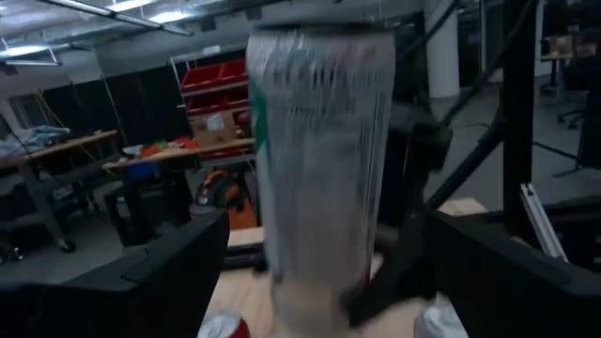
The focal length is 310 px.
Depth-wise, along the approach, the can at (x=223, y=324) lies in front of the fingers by 170 mm.
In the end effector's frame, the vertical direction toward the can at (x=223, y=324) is down.
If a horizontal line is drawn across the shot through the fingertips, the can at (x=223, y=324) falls below it.
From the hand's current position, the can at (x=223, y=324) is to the left.
